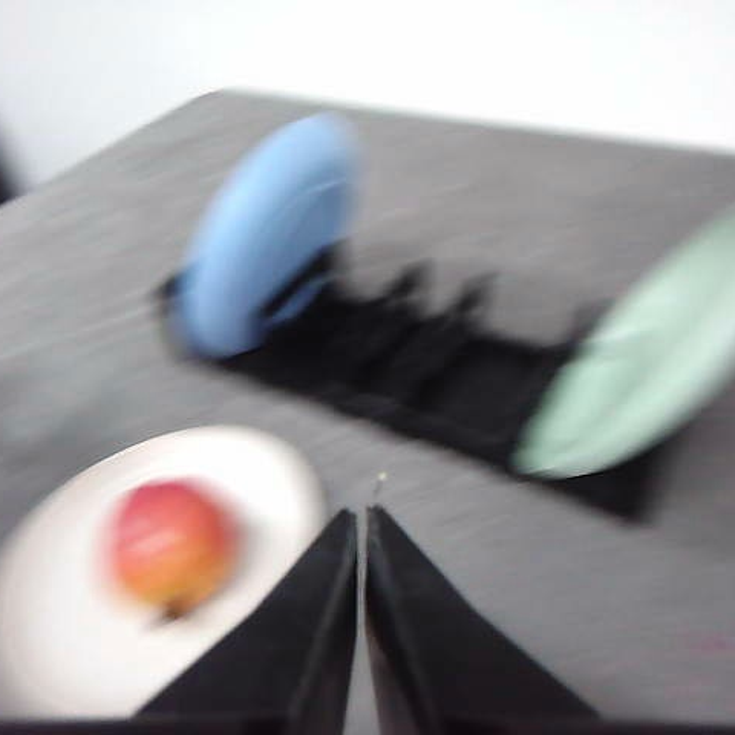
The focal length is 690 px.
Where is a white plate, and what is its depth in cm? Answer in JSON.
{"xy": [62, 643], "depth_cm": 41.8}
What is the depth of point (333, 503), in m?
0.476
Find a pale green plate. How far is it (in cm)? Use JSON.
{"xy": [630, 366], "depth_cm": 47.3}
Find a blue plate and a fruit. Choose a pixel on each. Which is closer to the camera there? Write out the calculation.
Blue plate: at (279, 213), depth ≈ 47.9 cm
Fruit: at (173, 536), depth ≈ 39.0 cm
Compare the depths: 39.0 < 47.9
Closer to the camera: fruit
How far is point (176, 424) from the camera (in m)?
0.555
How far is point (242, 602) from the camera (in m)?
0.424
